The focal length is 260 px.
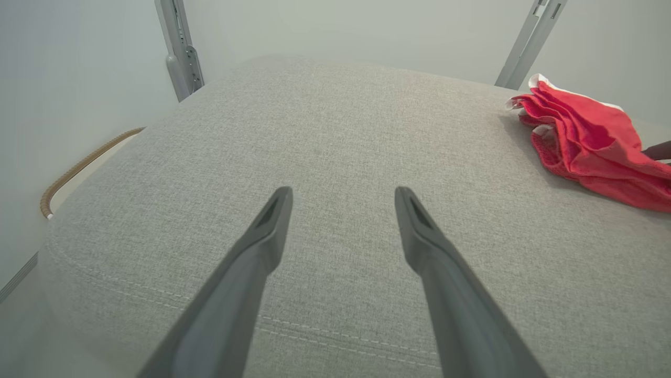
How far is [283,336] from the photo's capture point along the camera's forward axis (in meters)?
0.169

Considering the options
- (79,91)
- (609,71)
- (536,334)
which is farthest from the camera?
(609,71)

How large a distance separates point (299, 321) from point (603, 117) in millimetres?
333

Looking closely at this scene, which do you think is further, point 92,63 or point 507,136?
point 92,63

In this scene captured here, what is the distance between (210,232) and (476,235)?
212mm

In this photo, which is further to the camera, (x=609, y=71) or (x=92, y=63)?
(x=609, y=71)

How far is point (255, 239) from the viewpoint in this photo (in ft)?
0.251

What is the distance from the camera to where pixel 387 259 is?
7.56 inches

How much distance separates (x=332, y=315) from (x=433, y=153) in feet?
0.620

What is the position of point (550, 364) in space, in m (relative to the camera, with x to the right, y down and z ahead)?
(0.144, 0.126, 0.162)

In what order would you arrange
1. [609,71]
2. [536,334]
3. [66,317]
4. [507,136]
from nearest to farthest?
[536,334] < [66,317] < [507,136] < [609,71]

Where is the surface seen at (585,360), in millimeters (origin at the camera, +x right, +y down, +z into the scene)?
(171, 126, 163)

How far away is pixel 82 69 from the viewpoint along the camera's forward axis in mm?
474

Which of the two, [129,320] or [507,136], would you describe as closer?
[129,320]

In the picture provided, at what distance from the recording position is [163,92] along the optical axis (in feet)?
2.384

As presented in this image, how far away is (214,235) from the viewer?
0.629 feet

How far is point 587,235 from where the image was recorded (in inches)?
8.47

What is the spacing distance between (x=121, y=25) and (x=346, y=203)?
69.6cm

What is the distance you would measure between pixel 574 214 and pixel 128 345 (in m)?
0.394

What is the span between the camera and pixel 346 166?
0.817 ft

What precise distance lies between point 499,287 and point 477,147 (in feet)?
0.517

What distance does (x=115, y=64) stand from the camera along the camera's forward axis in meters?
0.548

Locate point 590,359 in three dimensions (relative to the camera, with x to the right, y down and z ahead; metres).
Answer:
(0.175, 0.126, 0.163)
